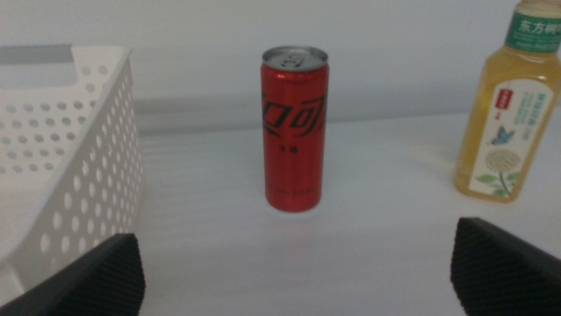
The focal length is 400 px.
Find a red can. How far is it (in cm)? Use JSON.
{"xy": [295, 129], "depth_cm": 32.2}
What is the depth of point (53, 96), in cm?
36.1
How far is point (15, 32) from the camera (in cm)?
45.0
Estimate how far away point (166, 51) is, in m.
0.492
